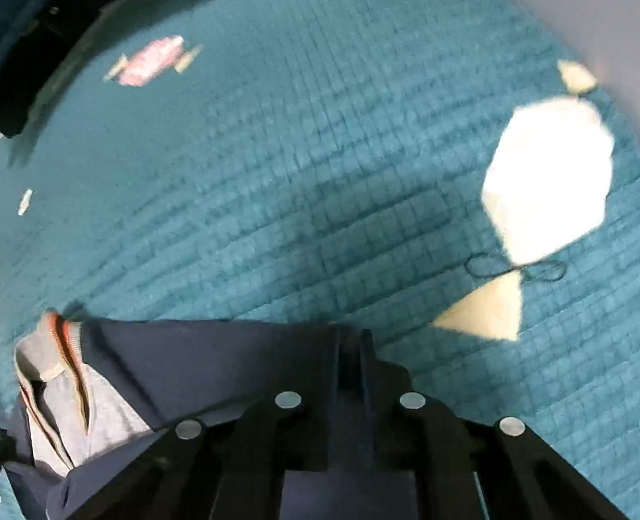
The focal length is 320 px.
[request] Give me the range from the camera to point (416, 112). (in centimeters) Number only.
[reply] 13.9
[request] Give me the range from the camera to point (123, 420). (in centimeters) Number only.
[reply] 14.6
[request] Give me the range from the camera to point (538, 379). (in centimeters) Number only.
[reply] 9.9
[request] Give me the range from the camera to point (300, 47). (in centimeters) Number only.
[reply] 17.3
